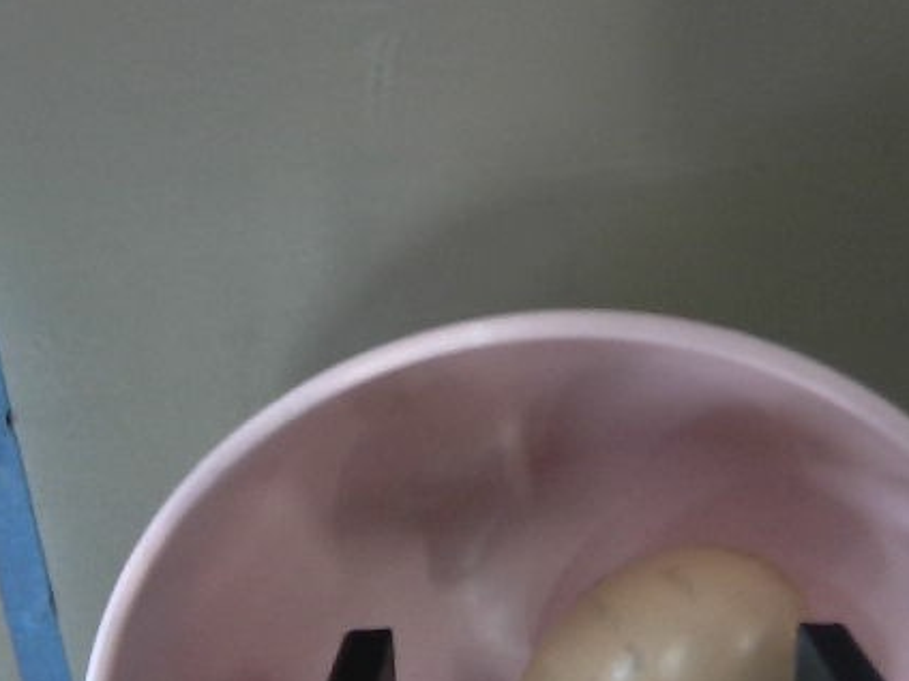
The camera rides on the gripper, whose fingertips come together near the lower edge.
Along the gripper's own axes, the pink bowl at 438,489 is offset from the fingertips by 0.03m left, 0.03m up and 0.01m forward.
